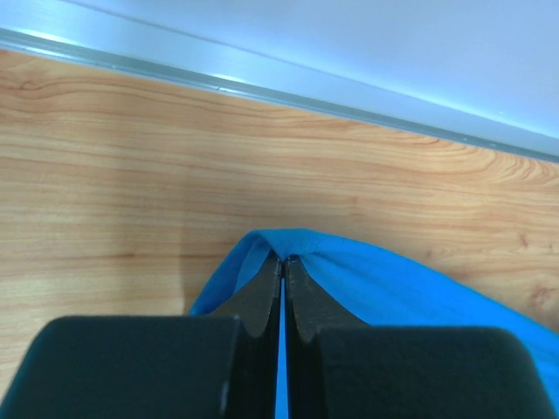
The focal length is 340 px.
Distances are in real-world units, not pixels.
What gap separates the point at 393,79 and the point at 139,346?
0.251 metres

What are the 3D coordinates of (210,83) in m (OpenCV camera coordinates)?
(-0.043, -0.074, 0.196)

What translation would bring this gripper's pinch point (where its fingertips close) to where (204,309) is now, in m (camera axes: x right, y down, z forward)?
(-0.044, 0.034, 0.042)

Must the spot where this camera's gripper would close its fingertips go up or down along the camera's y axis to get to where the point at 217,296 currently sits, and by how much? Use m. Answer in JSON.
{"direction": "down", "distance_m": 0.027}

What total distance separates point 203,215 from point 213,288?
1.64 inches

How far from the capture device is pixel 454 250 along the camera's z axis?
30.0 cm

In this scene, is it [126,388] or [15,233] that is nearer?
[126,388]

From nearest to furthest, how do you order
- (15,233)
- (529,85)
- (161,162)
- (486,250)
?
(15,233) → (161,162) → (529,85) → (486,250)

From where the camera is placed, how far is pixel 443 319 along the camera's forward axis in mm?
271

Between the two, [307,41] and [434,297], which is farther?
[434,297]

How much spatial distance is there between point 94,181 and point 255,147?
9.0 centimetres

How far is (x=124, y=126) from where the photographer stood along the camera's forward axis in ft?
0.568

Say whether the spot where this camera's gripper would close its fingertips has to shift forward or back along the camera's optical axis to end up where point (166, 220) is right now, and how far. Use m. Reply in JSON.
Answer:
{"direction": "forward", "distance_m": 0.034}

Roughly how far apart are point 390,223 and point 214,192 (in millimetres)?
140

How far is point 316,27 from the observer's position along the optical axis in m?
0.185

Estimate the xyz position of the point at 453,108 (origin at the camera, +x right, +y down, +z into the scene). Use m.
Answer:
(0.142, -0.088, 0.286)

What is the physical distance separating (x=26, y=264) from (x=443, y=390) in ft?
0.593

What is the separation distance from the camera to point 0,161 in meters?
0.149

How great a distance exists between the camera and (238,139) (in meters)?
0.203

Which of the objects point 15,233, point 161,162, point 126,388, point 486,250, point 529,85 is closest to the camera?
point 126,388

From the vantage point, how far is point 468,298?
289 millimetres

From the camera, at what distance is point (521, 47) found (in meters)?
0.210

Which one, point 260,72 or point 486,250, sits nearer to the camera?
point 260,72

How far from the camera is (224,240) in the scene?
0.199 m

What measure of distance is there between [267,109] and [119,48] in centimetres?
8.6

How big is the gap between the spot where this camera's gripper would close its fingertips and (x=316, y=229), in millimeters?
84

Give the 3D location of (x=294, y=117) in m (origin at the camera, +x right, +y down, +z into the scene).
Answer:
(0.006, -0.062, 0.222)
